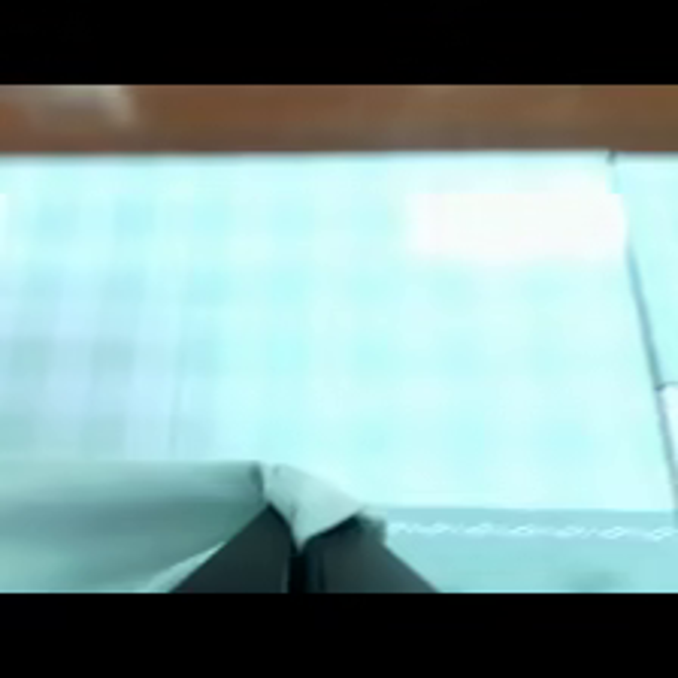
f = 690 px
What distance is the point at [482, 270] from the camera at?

About 68.2 centimeters

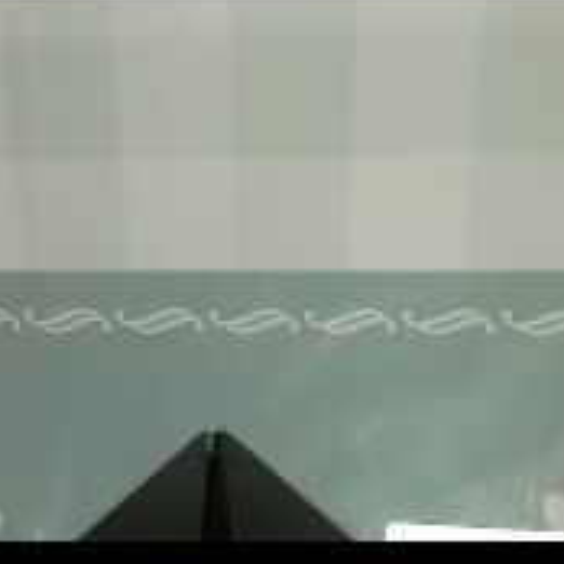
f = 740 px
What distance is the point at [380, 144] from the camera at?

About 27.4 centimeters

